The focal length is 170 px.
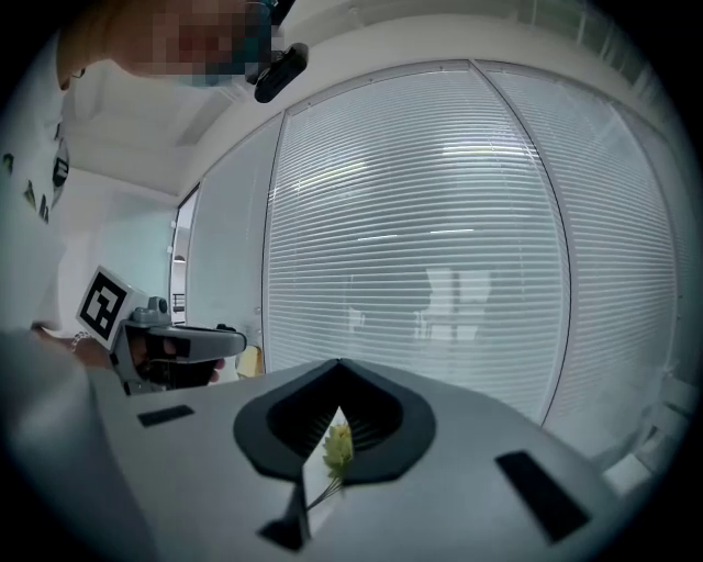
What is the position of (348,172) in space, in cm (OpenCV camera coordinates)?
(-0.6, -39.6, 56.2)

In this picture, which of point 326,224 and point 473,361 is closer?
point 473,361

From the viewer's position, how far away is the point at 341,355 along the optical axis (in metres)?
0.543

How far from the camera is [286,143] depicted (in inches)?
28.06

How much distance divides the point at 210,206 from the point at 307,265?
3.579 ft

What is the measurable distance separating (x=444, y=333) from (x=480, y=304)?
13.0cm

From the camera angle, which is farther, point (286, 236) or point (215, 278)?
point (215, 278)

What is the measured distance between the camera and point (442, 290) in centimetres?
43.4

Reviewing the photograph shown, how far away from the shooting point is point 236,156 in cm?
90.7

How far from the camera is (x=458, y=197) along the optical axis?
41.8cm

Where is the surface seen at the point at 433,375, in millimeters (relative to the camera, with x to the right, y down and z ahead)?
(252, 297, 431)

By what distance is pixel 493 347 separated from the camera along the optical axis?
36.7 cm

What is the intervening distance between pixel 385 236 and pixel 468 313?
0.335 metres

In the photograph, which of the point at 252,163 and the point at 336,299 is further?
the point at 252,163

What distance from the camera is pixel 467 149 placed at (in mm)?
401

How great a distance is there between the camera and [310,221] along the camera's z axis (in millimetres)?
616

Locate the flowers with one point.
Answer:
[338,445]

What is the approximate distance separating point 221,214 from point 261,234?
0.514 metres
